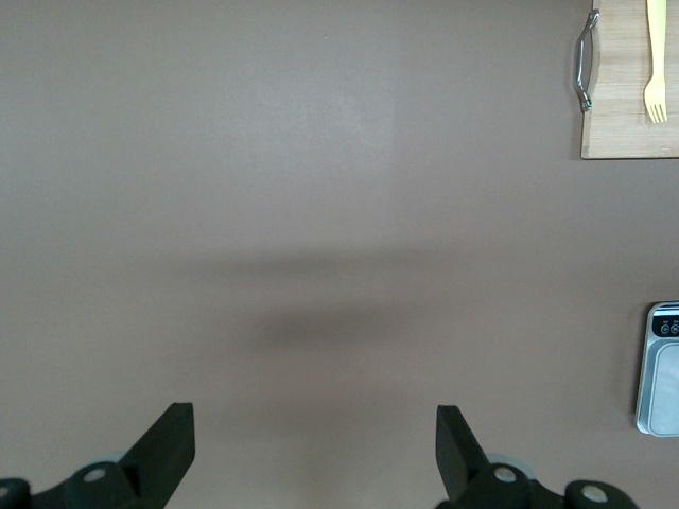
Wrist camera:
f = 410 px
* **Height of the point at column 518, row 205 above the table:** 0 millimeters
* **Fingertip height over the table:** 389 millimeters
